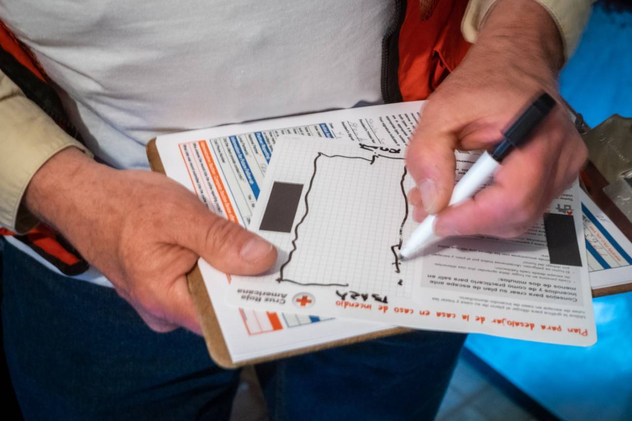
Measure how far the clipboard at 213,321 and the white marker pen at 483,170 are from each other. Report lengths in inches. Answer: 7.3in
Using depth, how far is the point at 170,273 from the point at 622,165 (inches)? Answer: 13.2in
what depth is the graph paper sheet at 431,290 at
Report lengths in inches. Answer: 16.7in
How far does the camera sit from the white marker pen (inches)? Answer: 15.6in
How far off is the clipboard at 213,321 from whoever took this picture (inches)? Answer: 15.8in
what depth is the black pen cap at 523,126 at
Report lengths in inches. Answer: 14.6in
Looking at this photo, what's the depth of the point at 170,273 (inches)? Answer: 16.6in
